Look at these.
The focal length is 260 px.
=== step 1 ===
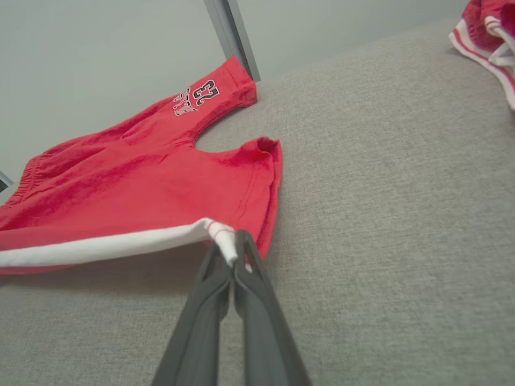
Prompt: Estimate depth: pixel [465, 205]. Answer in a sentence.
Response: The depth is 13.6cm.

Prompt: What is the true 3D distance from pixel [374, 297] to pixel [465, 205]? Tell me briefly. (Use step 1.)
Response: ~6.4cm

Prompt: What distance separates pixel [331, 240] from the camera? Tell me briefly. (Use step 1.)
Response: 14.3cm.

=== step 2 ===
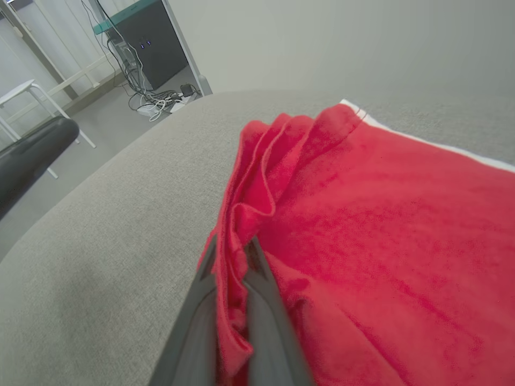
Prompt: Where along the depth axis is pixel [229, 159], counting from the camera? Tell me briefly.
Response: Roughly 29.0cm.

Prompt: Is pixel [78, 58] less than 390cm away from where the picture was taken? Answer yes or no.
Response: yes

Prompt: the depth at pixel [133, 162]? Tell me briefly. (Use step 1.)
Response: Looks like 25.1cm.

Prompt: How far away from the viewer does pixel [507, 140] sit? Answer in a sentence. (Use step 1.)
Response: That's 15.6cm.

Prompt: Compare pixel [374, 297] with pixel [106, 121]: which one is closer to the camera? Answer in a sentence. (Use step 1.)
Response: It's pixel [374, 297].

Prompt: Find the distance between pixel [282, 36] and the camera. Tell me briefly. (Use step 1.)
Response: Looks like 64.8cm.

